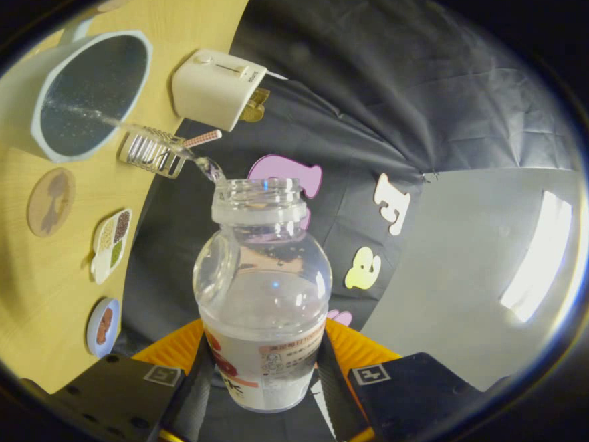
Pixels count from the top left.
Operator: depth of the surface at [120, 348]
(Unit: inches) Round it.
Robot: About 19 in from the camera.
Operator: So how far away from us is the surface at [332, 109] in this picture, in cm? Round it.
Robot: The surface at [332, 109] sits about 89 cm away.
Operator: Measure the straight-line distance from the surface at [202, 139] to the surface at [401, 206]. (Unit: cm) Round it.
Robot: Around 124 cm.
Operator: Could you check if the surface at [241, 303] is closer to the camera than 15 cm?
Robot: Yes
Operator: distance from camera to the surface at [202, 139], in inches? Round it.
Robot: 11 in or so.
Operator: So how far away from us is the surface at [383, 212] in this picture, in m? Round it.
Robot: Approximately 1.15 m.
